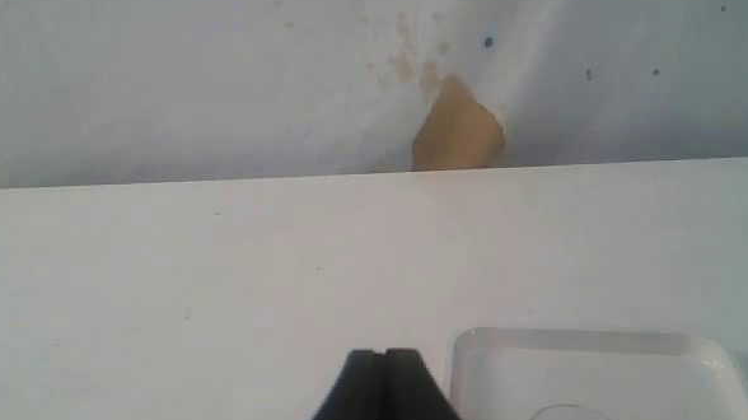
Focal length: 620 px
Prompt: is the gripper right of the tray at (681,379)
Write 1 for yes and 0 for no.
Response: 0

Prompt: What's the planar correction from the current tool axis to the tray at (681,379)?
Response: 0.188 metres right / 0.159 metres down

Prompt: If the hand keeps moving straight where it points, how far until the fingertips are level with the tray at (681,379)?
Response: Approximately 0.230 metres

